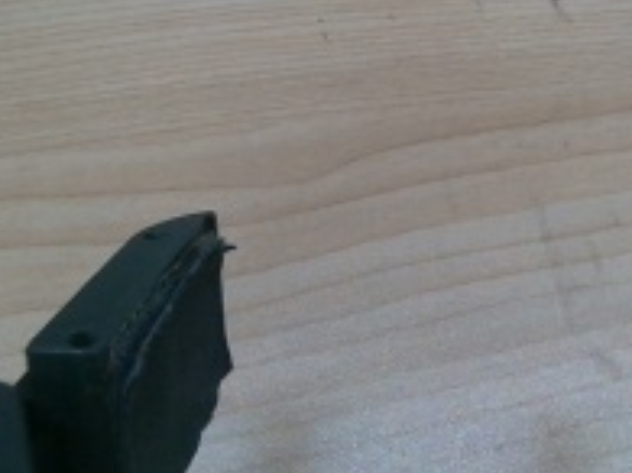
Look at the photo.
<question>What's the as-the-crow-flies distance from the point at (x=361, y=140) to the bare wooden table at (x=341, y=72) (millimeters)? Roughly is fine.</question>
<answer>21mm</answer>
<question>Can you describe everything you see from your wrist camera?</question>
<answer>I see a pale surface with wavy wood grain and a few faint dark marks filling most of the view. A dark gripper finger, with a ragged edge on its inner pad, reaches in from the lower left. There are no loose objects in view.</answer>
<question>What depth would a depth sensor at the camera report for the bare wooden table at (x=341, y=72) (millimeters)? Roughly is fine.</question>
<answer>170mm</answer>
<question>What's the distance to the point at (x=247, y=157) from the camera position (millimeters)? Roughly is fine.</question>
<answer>159mm</answer>
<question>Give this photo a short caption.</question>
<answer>Black gripper finger over bare wood</answer>
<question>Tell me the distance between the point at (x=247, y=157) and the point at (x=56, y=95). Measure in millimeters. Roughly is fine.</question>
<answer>51mm</answer>
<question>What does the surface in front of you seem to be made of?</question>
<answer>Light wood or wood-effect laminate</answer>
